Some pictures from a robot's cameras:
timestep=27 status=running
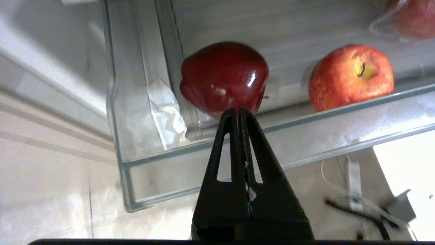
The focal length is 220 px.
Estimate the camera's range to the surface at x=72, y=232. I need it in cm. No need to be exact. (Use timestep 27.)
98 centimetres

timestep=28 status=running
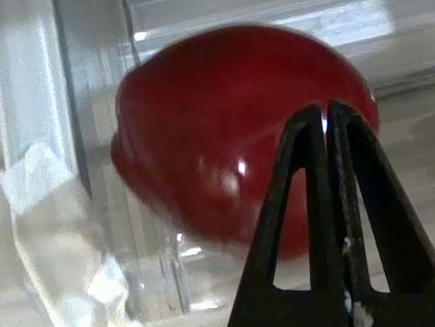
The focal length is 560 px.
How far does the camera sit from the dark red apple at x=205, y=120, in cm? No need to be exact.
16 centimetres

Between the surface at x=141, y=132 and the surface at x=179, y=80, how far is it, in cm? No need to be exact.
2 centimetres

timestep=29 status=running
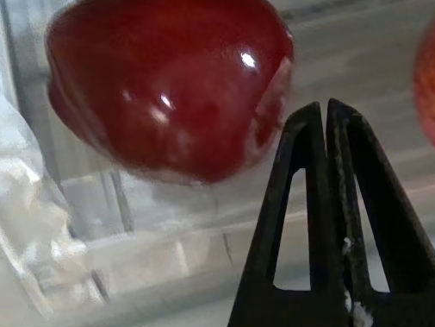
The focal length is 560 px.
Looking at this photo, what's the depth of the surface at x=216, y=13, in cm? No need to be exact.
18 centimetres

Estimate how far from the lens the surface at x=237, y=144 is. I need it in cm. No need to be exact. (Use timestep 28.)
16 centimetres

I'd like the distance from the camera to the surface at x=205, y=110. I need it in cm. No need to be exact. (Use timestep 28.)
16 centimetres

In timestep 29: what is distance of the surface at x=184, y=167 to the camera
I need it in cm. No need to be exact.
19 centimetres

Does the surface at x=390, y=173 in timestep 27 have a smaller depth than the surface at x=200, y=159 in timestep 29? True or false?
false

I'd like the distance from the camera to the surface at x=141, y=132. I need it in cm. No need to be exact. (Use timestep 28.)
18 centimetres

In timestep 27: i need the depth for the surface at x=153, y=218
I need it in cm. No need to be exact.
102 centimetres

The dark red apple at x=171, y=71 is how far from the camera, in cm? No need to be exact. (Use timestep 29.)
18 centimetres

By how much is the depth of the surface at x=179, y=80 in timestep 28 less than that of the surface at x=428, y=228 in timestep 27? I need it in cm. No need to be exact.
83 centimetres

